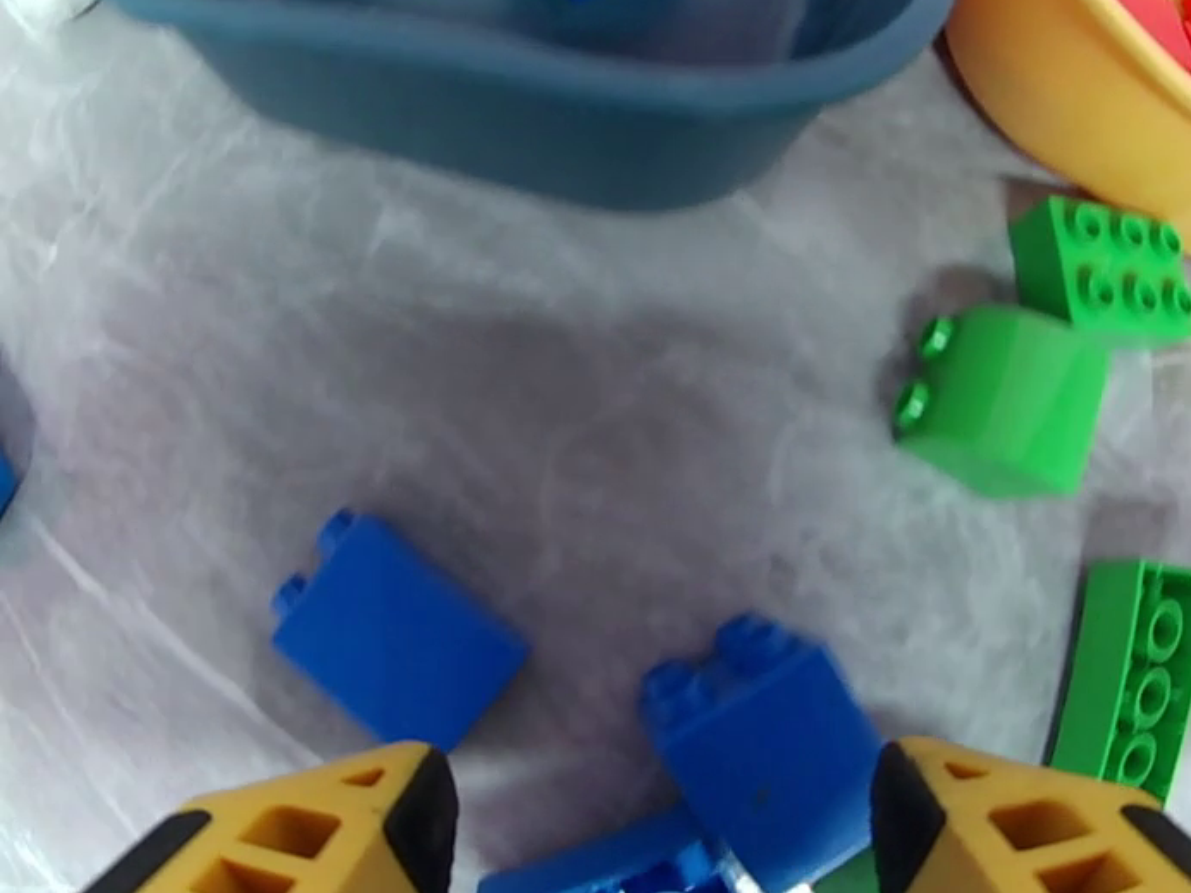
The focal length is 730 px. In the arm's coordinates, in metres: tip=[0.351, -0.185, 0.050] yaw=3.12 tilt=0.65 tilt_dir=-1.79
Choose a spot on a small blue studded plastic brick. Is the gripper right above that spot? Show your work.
Small blue studded plastic brick: at (384, 630)
Where the gripper would land: (670, 749)
Gap right in the image ≈ -0.046 m
Gap up in the image ≈ 0.016 m
Image right, in the arm's axes = (cos(yaw), sin(yaw)) = (cos(3.12), sin(3.12)) = (-1.000, 0.022)
Image up, in the arm's axes = (-sin(yaw), cos(yaw)) = (-0.022, -1.000)
Move = gap right * image right + gap up * image up = -0.046 * (-1.000, 0.022) + 0.016 * (-0.022, -1.000) = (0.046, -0.017) m
Goal = tip + move = (0.351, -0.185) + (0.046, -0.017) = (0.397, -0.202) m
Distance to move = sqrt(0.046^2 + (-0.017)^2) = 0.049 m
Lined up (within 0.02 m)? 0.049 >= 0.02, so no
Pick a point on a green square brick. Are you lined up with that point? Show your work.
Green square brick: at (1102, 267)
Where the gripper would land: (670, 749)
Gap right in the image ≈ 0.105 m
Gap up in the image ≈ 0.091 m
Image right, in the arm's axes = (cos(yaw), sin(yaw)) = (cos(3.12), sin(3.12)) = (-1.000, 0.022)
Image up, in the arm's axes = (-sin(yaw), cos(yaw)) = (-0.022, -1.000)
Move = gap right * image right + gap up * image up = 0.105 * (-1.000, 0.022) + 0.091 * (-0.022, -1.000) = (-0.107, -0.089) m
Goal = tip + move = (0.351, -0.185) + (-0.107, -0.089) = (0.244, -0.274) m
Distance to move = sqrt((-0.107)^2 + (-0.089)^2) = 0.139 m
Lined up (within 0.02 m)? 0.139 >= 0.02, so no
